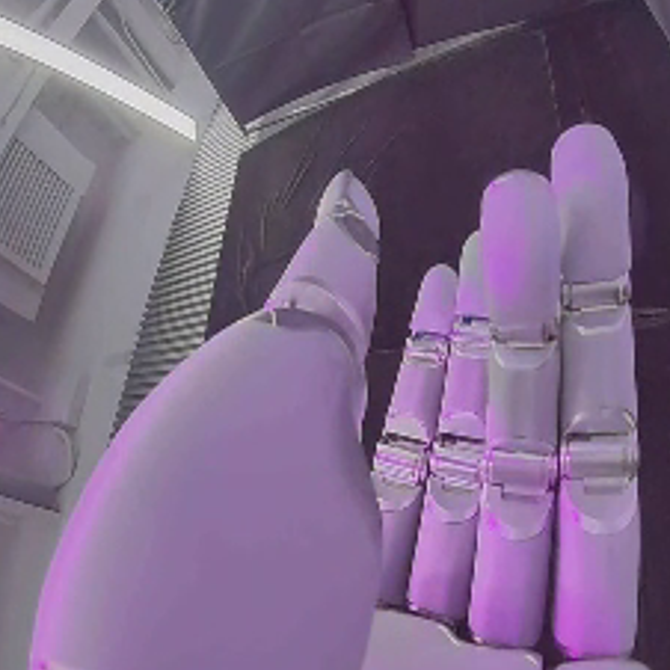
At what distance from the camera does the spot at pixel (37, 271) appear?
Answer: 5.8 ft
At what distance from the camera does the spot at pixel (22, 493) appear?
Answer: 4.8 ft
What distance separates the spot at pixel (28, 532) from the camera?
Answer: 4.7 ft
